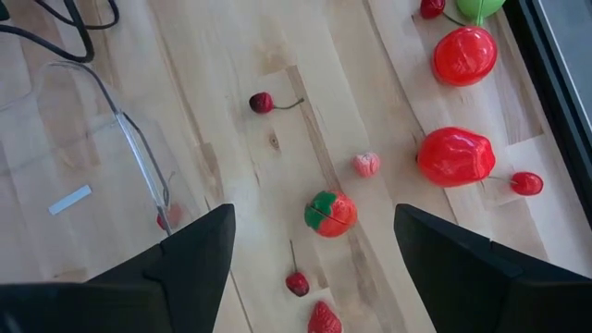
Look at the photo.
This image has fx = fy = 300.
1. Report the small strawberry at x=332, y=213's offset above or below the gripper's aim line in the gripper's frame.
down: 0.075 metres
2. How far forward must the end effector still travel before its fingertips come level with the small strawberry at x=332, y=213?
0.135 metres
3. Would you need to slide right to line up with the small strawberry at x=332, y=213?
yes
